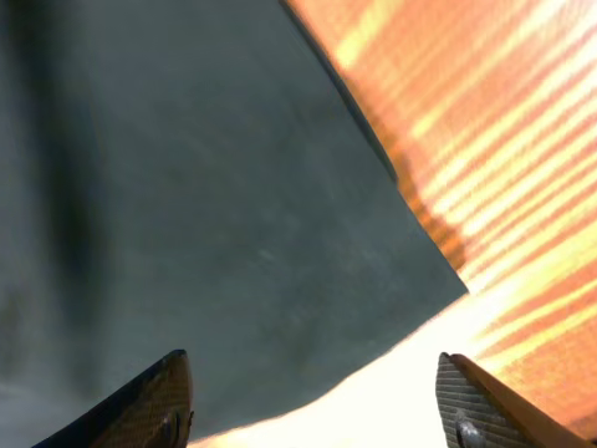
> I need to line up with the black fabric at 273,269. How far sideways, in cm? A rough figure will do. Tell me briefly.
Maybe 2 cm to the left.
> How far ahead of your fingertips is the black fabric at 273,269, counting only the way the gripper faces, in cm? A rough figure will do. Tell me briefly.
7 cm ahead.
